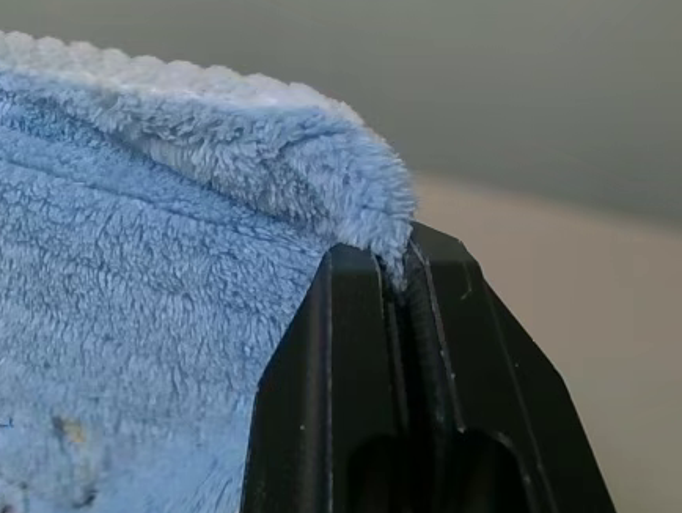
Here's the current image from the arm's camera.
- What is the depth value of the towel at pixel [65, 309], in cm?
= 11.8
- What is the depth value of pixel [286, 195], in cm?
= 9.8
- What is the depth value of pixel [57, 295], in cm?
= 11.8
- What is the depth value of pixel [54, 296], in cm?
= 11.8
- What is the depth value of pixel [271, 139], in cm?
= 9.3
